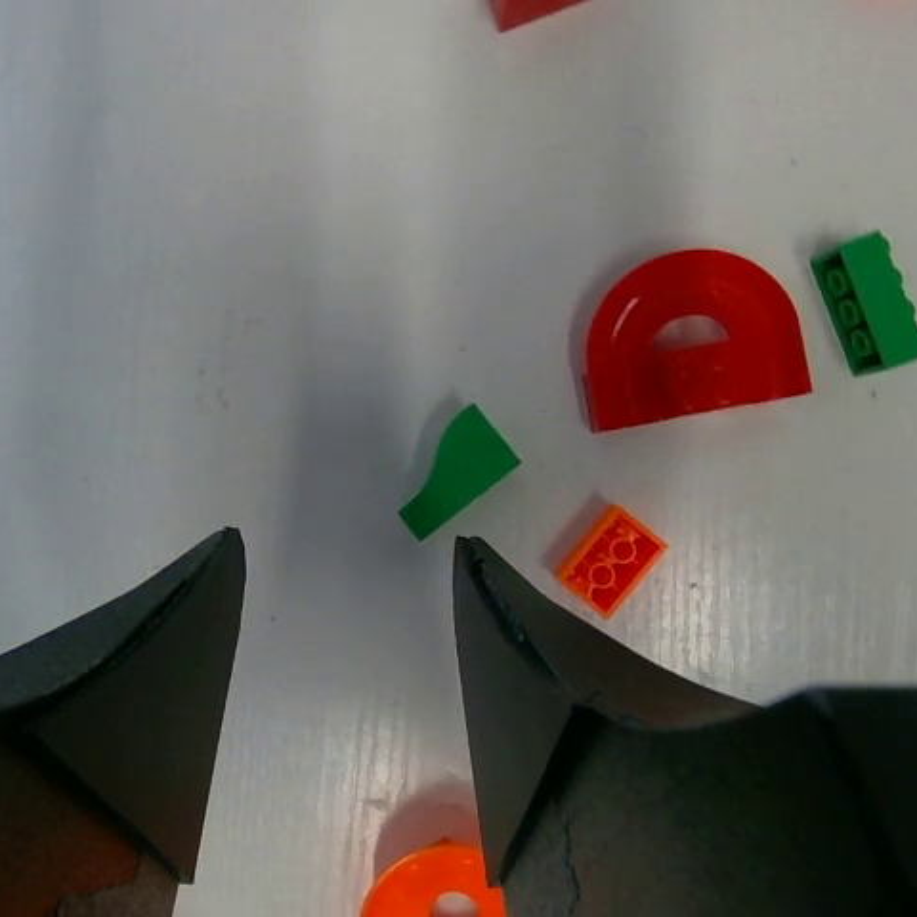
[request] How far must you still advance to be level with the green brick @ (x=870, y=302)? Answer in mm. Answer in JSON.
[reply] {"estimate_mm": 60}
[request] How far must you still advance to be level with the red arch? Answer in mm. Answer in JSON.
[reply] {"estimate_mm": 58}
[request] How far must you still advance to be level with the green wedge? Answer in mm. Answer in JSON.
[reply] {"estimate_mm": 34}
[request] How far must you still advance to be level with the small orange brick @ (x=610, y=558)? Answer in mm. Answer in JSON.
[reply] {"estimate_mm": 19}
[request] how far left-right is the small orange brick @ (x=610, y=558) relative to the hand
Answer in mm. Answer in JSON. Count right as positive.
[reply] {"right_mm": 64}
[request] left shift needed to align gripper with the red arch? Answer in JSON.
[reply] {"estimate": false}
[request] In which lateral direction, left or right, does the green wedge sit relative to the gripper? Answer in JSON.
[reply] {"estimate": "right"}
